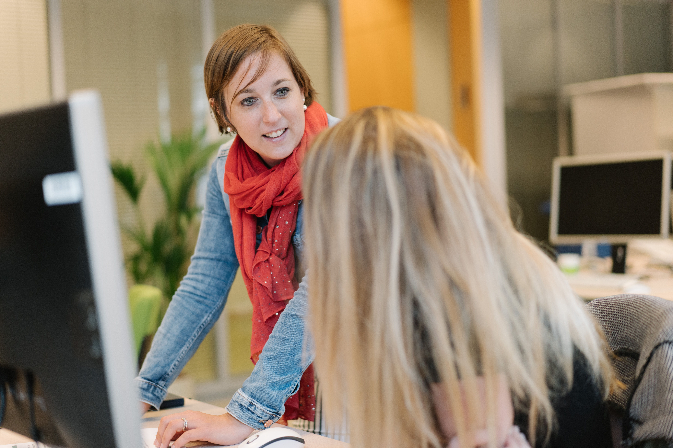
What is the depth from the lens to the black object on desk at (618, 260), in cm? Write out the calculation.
Edge pixels: (619, 243), (619, 273)
Physical size parallel to the image plane ≈ 8.4 cm
Apparent size = 273 - 243 = 30 px
Focal length ≈ 1530 px
Depth = focal length * physical size / apparent size = 1530 * 8.4 / 30 = 428.4 cm
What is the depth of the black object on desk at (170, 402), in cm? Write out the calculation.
Edge pixels: (159, 406), (184, 402)
Physical size parallel to the image plane ≈ 4.2 cm
Apparent size = sqrt((184 - 159)^2 + (406 - 402)^2) = 25 px
Depth = focal length * physical size / apparent size = 1530 * 4.2 / 25 = 257.0 cm
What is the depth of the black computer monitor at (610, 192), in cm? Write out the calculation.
Edge pixels: (551, 196), (669, 196)
Physical size parallel to the image plane ≈ 33.0 cm
Apparent size = 669 - 551 = 118 px
Depth = focal length * physical size / apparent size = 1530 * 33.0 / 118 = 427.9 cm
